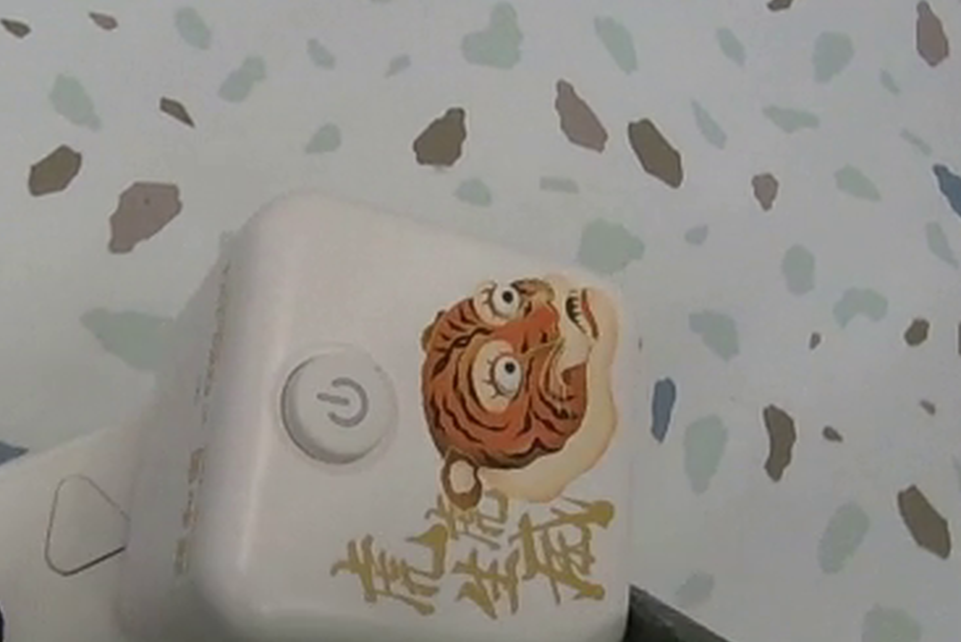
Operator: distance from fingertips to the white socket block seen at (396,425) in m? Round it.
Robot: Approximately 0.04 m.
